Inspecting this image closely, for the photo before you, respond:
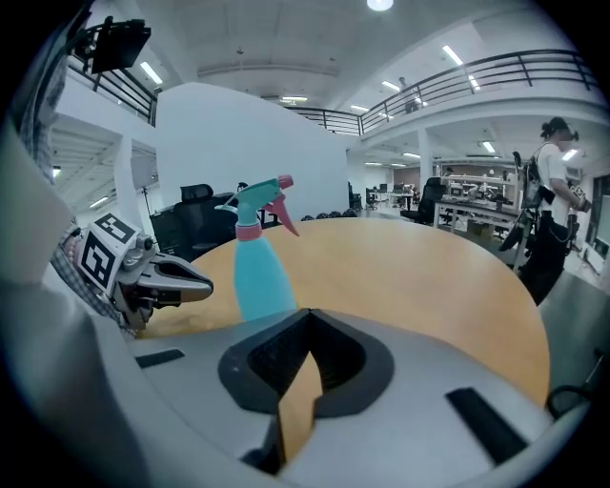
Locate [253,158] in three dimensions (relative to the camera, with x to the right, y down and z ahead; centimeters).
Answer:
(-93.8, -140.1, 217.0)

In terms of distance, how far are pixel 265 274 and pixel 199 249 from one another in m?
0.957

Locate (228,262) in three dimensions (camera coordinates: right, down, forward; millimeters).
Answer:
(-245, 68, 406)

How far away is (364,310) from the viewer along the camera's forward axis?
7.89 inches

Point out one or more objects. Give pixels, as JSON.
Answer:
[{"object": "person", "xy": [553, 205]}]

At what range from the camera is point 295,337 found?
0.080 meters

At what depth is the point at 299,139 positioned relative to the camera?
2470mm

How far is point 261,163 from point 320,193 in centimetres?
130.8

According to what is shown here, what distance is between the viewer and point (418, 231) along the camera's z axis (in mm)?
515

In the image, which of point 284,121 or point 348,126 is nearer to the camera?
point 284,121

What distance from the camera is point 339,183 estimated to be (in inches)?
121.70

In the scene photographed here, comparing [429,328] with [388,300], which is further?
[388,300]

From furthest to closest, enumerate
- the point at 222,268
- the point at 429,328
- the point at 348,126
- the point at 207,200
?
the point at 348,126
the point at 207,200
the point at 222,268
the point at 429,328

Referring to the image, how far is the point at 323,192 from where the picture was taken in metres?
2.947

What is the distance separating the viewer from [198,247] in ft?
2.798

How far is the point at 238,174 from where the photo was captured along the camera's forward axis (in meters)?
2.130

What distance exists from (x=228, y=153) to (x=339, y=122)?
13.007 ft

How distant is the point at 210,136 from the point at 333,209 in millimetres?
2748
